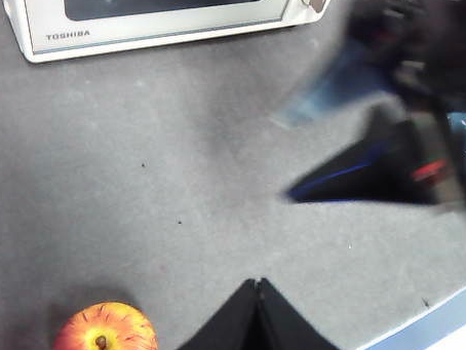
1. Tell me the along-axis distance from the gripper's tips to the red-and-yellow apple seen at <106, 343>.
6.9 inches
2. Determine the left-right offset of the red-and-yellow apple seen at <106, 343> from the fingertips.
left by 4.3 inches
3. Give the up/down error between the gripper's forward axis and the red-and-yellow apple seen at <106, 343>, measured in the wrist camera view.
down by 5.7 inches
